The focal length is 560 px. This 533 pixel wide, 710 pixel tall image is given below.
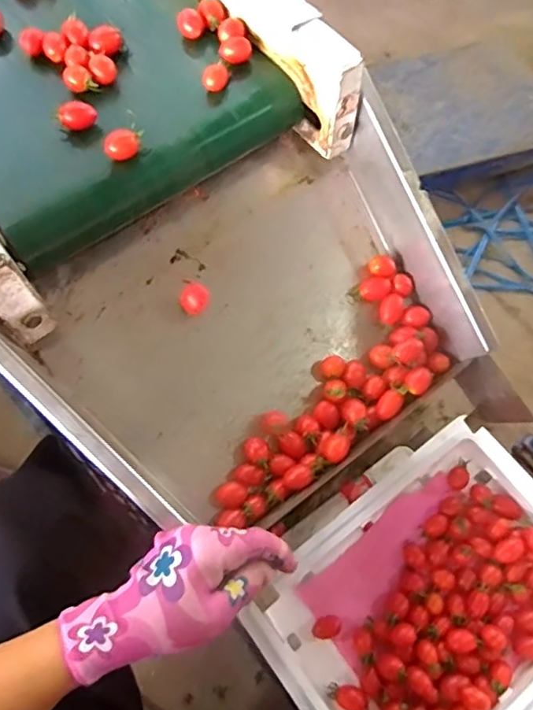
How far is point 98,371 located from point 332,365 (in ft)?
0.736

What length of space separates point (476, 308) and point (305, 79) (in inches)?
10.56

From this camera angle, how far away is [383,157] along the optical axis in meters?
0.539

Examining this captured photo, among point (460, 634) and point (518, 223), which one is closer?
point (460, 634)

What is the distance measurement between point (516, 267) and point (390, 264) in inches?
22.60

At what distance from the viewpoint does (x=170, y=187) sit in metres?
0.516

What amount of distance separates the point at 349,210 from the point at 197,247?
172mm

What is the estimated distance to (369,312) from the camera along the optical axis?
58.3 centimetres

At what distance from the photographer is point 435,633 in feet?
1.936

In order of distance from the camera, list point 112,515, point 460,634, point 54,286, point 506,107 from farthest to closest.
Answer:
point 506,107
point 460,634
point 54,286
point 112,515

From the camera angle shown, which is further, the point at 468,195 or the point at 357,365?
the point at 468,195

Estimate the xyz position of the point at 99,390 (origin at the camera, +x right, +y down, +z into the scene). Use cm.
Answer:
(-15.5, 3.2, 52.3)

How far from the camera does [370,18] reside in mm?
1296

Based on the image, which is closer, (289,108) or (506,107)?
(289,108)

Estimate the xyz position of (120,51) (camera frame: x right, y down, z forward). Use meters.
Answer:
(-0.143, -0.297, 0.550)

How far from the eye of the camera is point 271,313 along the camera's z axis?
56.8 centimetres

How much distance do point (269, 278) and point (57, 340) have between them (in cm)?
21.2

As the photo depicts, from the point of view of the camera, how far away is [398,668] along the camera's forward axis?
0.585m

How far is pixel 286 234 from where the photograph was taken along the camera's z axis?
57.7 centimetres

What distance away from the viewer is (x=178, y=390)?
54.9 centimetres

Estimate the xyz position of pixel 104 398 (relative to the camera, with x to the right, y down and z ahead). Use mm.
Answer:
(-151, 41, 525)

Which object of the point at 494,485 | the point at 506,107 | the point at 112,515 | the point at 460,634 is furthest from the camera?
the point at 506,107

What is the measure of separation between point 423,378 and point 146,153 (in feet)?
1.096
